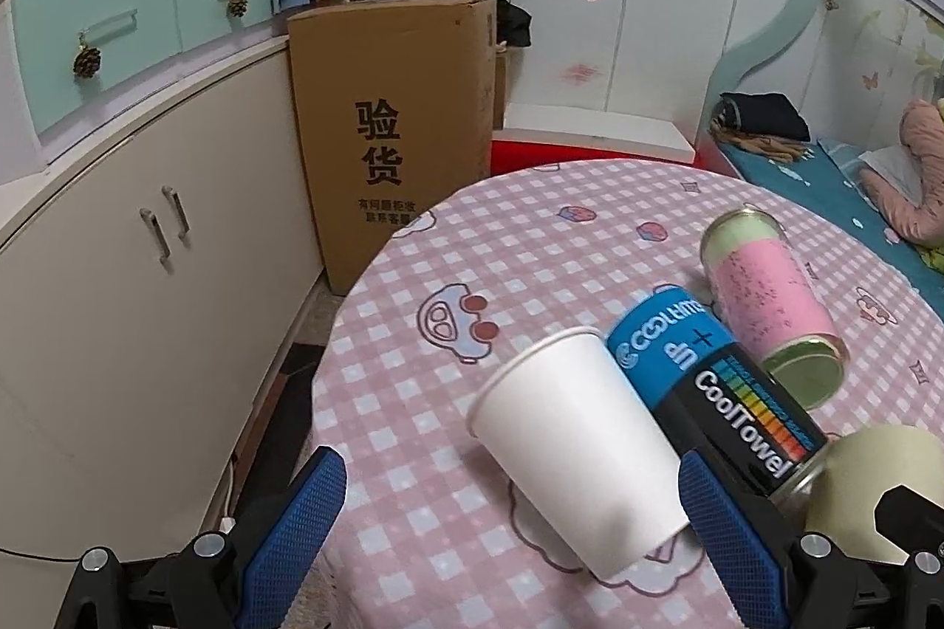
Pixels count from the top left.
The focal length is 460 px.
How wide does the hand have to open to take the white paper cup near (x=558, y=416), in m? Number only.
0.058

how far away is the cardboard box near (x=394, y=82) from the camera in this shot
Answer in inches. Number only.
33.6

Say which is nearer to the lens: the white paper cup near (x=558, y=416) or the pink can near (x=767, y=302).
white paper cup

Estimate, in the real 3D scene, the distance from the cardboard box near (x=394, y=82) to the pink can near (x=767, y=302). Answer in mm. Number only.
904

